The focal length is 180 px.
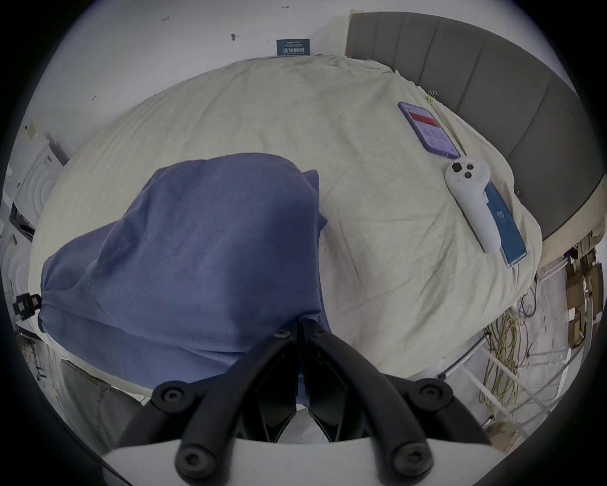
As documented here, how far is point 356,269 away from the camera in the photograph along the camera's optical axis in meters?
0.14

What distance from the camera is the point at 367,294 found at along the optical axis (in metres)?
0.13

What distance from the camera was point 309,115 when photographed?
0.23m

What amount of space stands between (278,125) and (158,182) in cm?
17.9

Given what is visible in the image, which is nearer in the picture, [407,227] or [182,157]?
[407,227]

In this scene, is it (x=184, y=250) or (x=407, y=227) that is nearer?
(x=184, y=250)

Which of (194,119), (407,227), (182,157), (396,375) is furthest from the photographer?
(194,119)

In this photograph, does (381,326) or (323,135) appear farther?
(323,135)

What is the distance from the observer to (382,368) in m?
0.11

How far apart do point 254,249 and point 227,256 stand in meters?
0.02

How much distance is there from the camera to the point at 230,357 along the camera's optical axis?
10.8 cm

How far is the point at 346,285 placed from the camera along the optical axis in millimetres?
136

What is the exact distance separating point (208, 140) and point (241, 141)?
2.32 inches

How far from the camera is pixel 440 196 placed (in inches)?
6.86

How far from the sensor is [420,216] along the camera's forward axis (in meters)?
0.16

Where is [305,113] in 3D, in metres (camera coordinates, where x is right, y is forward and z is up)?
(0.002, 0.231, 0.201)

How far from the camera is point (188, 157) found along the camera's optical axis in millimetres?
199

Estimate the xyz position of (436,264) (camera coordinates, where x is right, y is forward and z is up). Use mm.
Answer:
(126, 140, -20)

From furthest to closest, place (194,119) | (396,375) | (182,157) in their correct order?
1. (194,119)
2. (182,157)
3. (396,375)

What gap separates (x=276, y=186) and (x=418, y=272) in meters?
0.14

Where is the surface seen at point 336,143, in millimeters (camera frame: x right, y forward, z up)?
(41, 203, 127)

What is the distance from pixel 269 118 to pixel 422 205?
24.3cm

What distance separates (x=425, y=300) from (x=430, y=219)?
87mm
